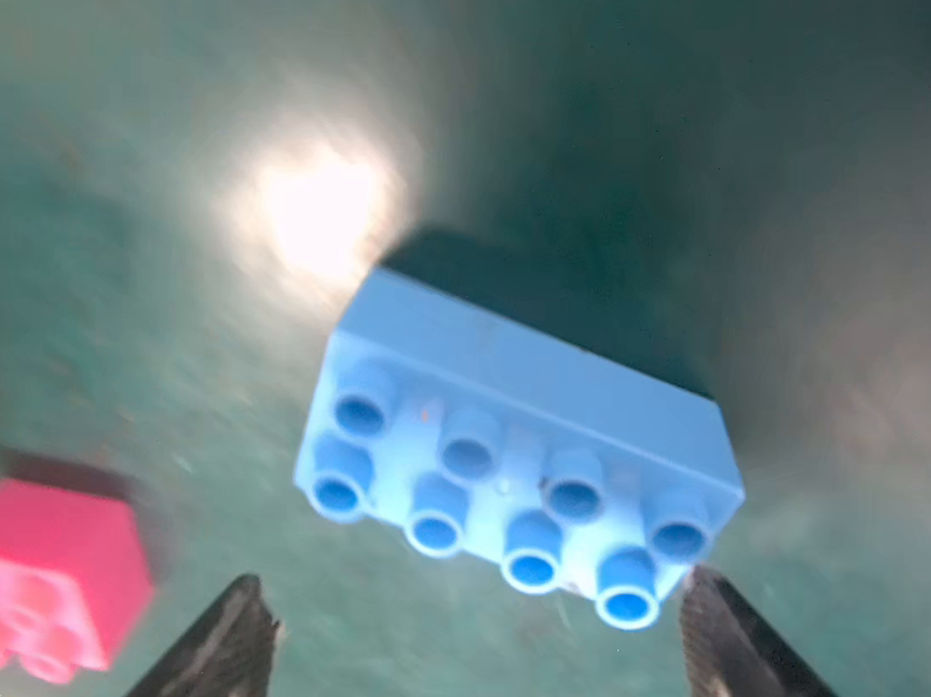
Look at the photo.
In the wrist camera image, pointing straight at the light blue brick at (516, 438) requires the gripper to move up.
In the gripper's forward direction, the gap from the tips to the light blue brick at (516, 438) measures 0.6 cm.
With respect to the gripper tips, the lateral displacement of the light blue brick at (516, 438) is 0.8 cm to the right.
